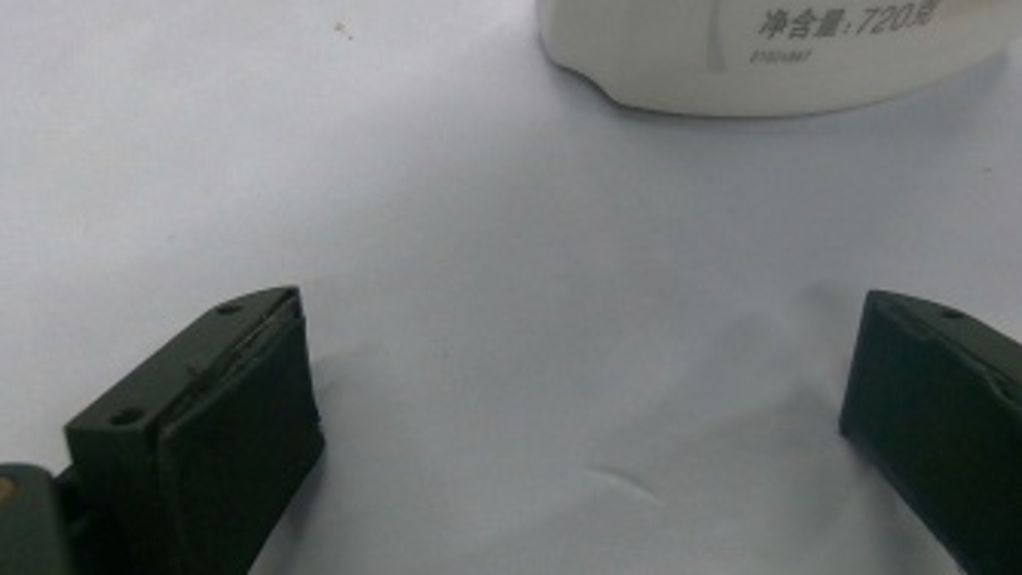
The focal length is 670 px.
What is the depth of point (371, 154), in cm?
12.3
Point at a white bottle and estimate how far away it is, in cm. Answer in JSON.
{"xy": [699, 41], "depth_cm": 10.9}
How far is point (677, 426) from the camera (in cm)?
10.4
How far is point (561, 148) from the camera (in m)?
0.125
